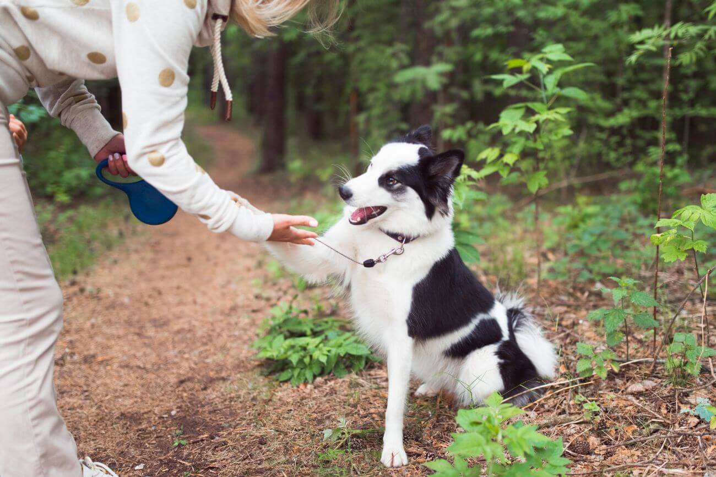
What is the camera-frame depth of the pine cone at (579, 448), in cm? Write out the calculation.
Edge pixels: (567, 447), (591, 450)
Real size across the view: about 11.3 cm
Size in the image = sqrt((591 - 567)^2 + (450 - 447)^2) = 24 px
Focal length: about 510 px
Depth = focal length * real size / size in the image = 510 * 11.3 / 24 = 240.1 cm
